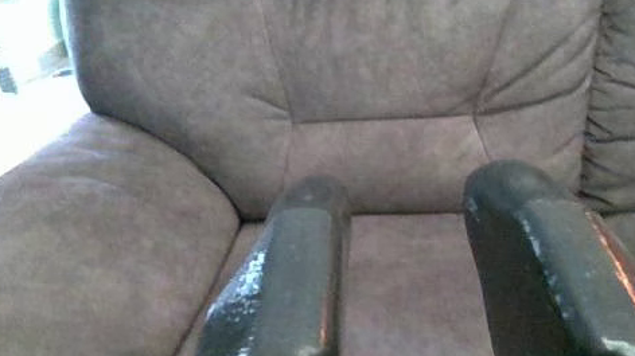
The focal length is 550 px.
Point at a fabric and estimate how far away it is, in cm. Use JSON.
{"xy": [50, 300], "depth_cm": 45.2}
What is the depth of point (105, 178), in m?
0.611
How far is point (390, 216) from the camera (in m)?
0.693
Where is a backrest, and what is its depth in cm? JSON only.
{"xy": [382, 43], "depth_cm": 64.8}
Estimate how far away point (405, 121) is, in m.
0.669
